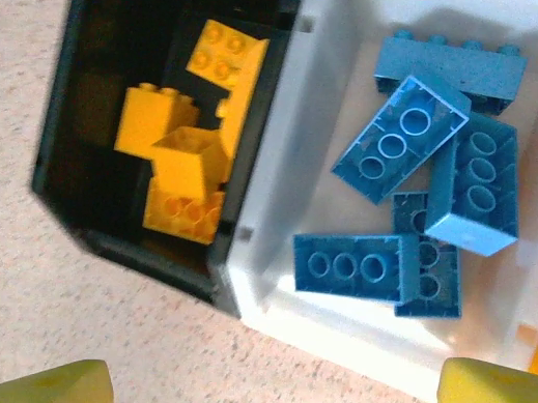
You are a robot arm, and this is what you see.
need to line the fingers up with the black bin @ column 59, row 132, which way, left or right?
left
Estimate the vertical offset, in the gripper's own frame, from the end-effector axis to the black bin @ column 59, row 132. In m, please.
up 0.025 m
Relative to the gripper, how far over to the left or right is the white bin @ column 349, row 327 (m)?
right 0.044 m
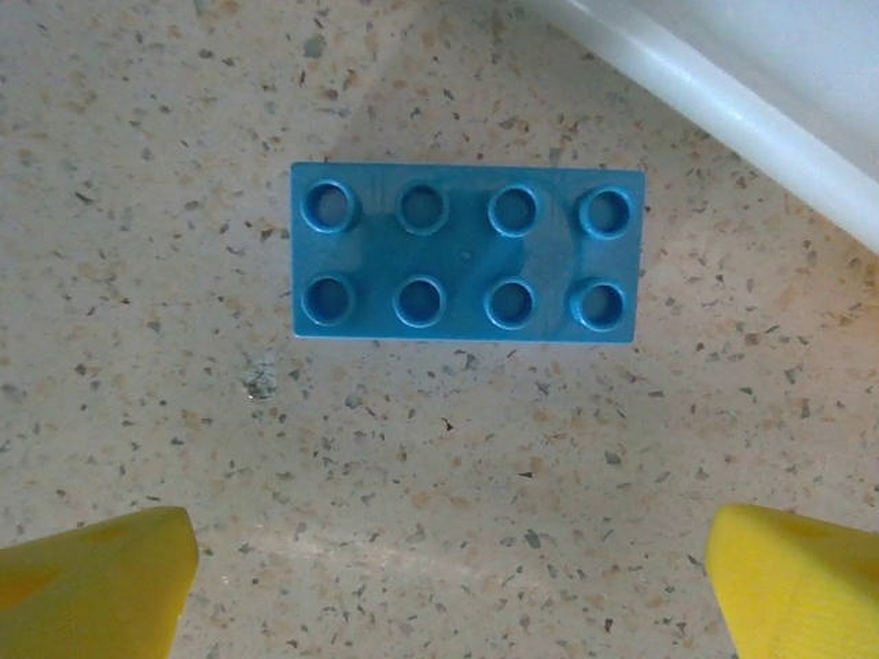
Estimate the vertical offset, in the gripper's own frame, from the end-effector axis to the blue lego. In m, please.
up 0.040 m
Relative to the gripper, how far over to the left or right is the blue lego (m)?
right 0.003 m
